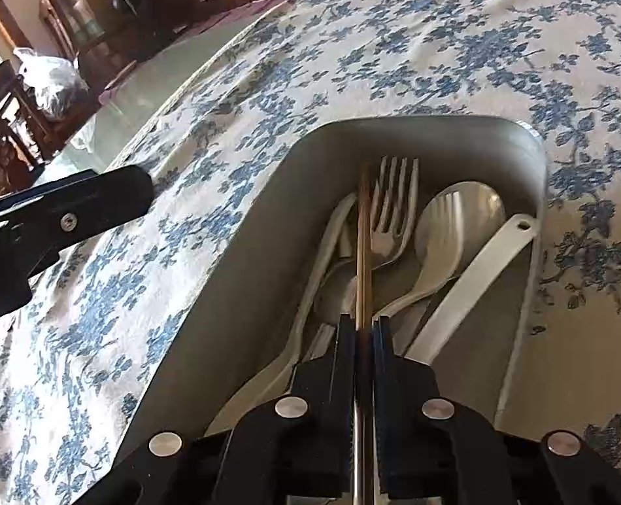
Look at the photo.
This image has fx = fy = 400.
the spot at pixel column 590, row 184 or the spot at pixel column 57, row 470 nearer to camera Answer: The spot at pixel column 590, row 184 is closest.
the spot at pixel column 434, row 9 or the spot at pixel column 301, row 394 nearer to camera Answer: The spot at pixel column 301, row 394 is closest.
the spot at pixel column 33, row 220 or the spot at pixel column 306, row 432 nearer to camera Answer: The spot at pixel column 306, row 432 is closest.
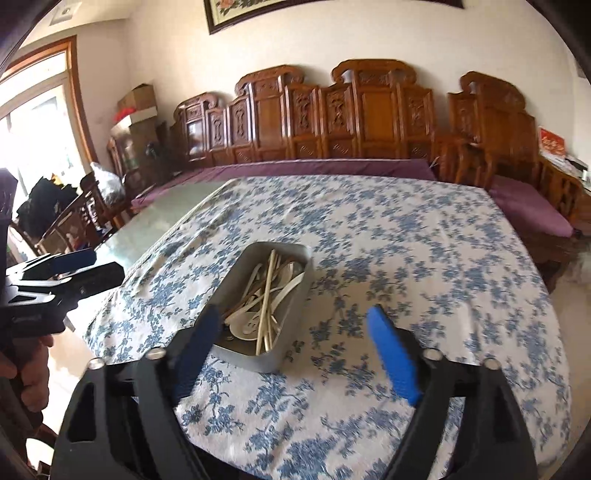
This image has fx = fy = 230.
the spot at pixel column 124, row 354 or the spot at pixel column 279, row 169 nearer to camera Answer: The spot at pixel column 124, row 354 is closest.
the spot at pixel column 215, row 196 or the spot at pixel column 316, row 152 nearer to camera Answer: The spot at pixel column 215, row 196 is closest.
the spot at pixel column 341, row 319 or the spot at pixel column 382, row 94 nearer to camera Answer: The spot at pixel column 341, row 319 is closest.
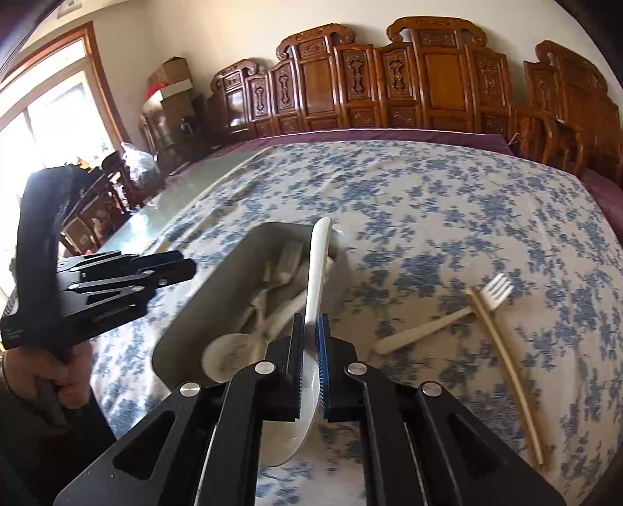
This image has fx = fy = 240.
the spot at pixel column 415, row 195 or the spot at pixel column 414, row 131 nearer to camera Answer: The spot at pixel column 415, row 195 is closest.
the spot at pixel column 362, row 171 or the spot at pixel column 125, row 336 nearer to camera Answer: The spot at pixel column 125, row 336 is closest.
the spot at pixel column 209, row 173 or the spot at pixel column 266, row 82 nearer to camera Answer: The spot at pixel column 209, row 173 is closest.
